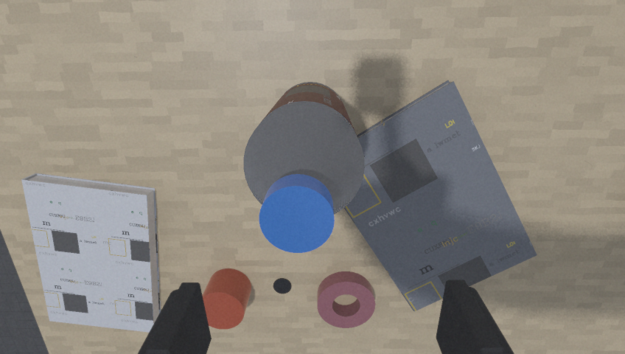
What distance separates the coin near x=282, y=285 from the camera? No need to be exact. Approximately 398 mm
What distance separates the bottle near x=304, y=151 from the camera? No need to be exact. Approximately 157 mm
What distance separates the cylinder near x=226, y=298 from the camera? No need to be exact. Approximately 356 mm
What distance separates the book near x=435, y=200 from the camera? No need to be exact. Approximately 341 mm
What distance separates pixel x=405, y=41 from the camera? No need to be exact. Approximately 301 mm
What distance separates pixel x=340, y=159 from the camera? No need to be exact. Approximately 167 mm
